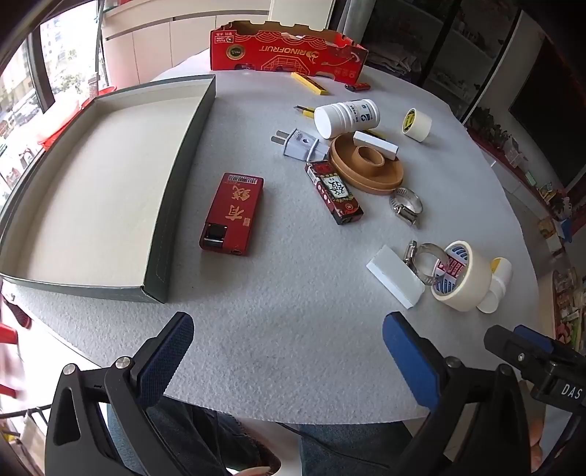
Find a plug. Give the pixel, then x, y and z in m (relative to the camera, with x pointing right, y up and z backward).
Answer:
[300, 145], at (0.013, 0.099, -0.196)

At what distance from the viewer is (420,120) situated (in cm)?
24.6

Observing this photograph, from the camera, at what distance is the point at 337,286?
0.509 feet

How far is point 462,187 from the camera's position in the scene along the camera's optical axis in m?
0.255

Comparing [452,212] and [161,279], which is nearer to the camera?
[161,279]

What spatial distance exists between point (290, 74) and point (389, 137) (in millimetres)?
234

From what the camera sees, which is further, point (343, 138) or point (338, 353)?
point (343, 138)

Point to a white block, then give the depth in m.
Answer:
(394, 276), 0.155 m

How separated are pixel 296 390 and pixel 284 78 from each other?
0.440 m

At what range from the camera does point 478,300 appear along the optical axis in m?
0.124

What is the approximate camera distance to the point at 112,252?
0.135 m

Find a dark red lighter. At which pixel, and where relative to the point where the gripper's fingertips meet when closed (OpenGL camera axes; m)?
(333,192), offset (0.038, 0.082, -0.050)

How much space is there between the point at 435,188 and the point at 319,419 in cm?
27.8

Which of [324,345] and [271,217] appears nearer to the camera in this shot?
[324,345]

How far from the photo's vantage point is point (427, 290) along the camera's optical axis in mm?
165

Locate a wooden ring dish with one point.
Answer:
(366, 167)

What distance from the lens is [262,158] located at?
20.3cm

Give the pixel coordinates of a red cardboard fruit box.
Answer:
(286, 51)

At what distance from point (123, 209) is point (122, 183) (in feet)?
0.110

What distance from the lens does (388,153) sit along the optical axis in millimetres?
209

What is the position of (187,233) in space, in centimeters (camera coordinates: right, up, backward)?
(-7.5, 1.3, -15.6)

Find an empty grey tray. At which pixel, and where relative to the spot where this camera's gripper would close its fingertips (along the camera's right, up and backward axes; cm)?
(175, 175), offset (-8.3, 9.0, -1.6)

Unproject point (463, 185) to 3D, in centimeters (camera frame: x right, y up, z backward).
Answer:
(27.5, 10.1, -26.0)
